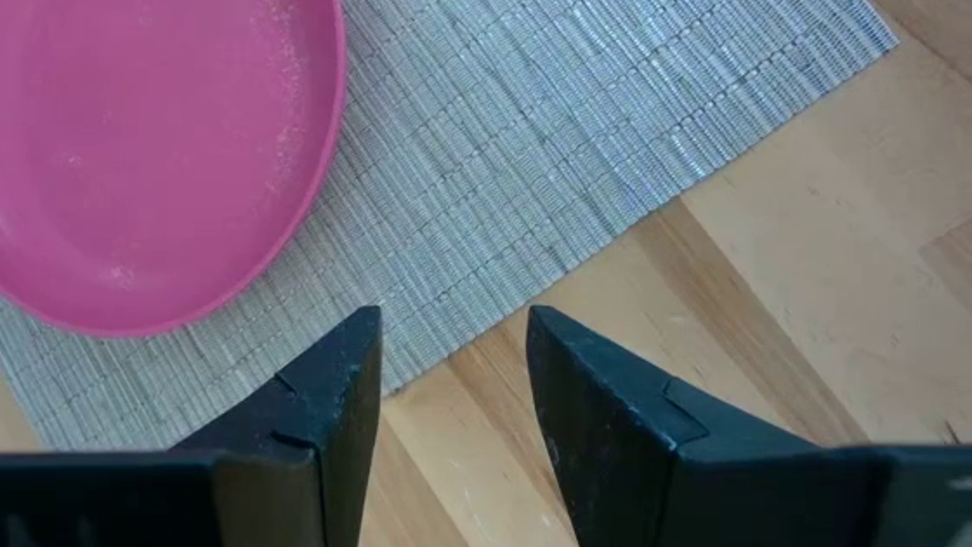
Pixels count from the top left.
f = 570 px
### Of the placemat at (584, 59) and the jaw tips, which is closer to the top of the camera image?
The placemat at (584, 59)

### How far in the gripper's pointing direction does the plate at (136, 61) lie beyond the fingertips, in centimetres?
15.2 centimetres

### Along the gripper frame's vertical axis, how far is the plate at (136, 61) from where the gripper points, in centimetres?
4.3 centimetres up

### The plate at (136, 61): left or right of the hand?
Left

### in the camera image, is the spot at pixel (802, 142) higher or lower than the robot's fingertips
Higher

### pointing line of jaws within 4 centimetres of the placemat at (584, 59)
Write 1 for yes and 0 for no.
0

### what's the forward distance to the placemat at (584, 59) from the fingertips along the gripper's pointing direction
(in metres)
0.106 metres

